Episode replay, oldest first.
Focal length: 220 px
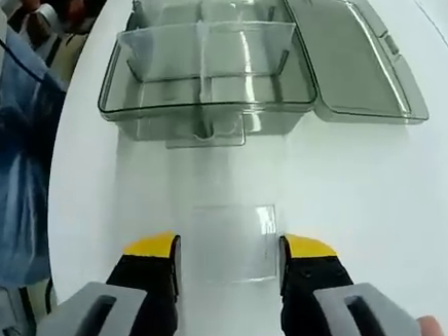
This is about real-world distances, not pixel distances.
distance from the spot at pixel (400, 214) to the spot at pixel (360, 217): 0.044 m
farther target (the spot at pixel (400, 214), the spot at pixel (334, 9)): the spot at pixel (334, 9)
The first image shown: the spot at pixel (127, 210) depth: 0.132 m
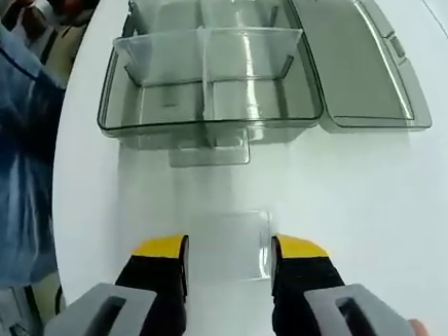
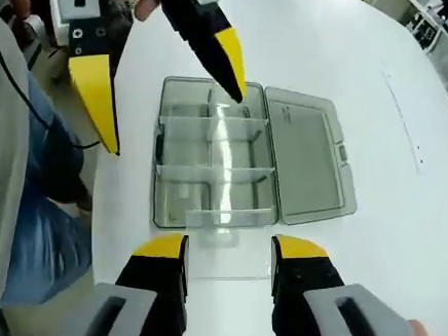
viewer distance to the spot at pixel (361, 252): 0.254 m
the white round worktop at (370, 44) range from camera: 0.437 m
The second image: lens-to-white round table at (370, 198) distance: 0.135 m
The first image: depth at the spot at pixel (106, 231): 0.129 m
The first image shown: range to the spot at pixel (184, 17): 0.172 m
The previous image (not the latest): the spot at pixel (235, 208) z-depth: 0.136 m
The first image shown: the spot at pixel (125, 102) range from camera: 0.126 m
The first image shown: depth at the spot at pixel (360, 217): 0.129 m
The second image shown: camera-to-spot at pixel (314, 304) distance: 0.054 m
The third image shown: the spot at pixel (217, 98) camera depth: 0.271 m
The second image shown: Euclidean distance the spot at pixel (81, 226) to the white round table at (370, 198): 0.215 m
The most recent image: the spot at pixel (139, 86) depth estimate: 0.264 m
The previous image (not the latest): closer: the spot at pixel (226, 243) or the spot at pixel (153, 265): the spot at pixel (153, 265)
